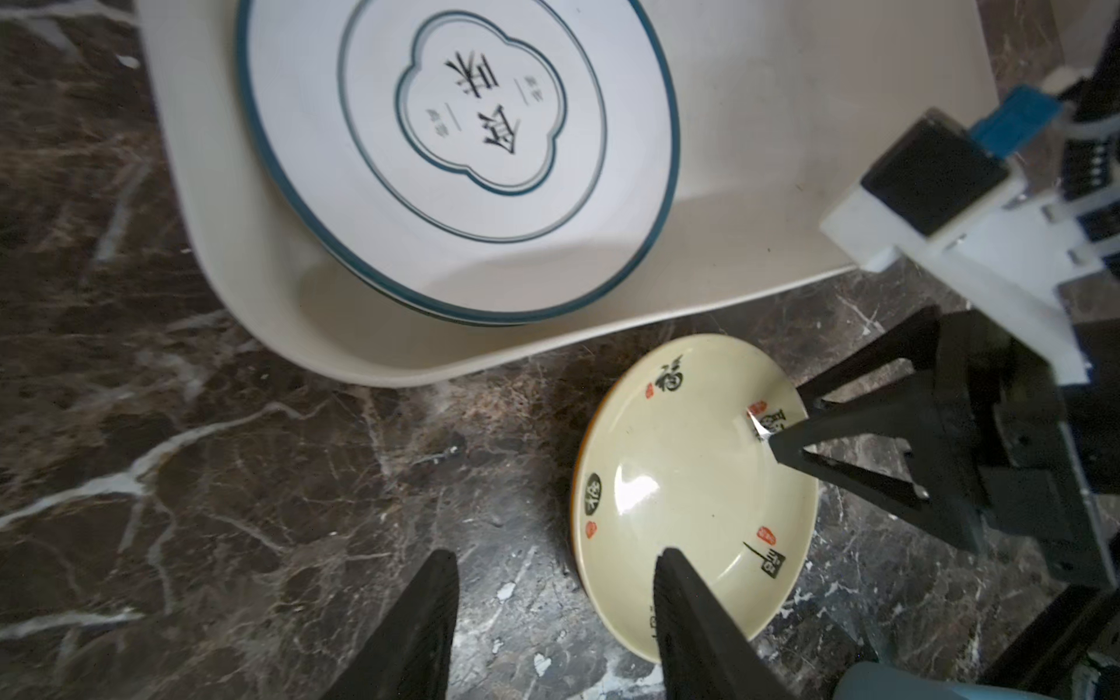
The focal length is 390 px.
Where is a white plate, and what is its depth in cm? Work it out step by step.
Pixel: (464, 132)
Edge pixels: (265, 162), (677, 162)
Apparent span = 677 - 265 = 412 px
Actual span ≈ 16.9 cm
Distance from the camera = focal length × actual span / apparent span = 390 × 16.9 / 412 = 16.0 cm
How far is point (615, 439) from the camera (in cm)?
18.8
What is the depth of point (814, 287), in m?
0.27
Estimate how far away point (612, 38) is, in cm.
18.9
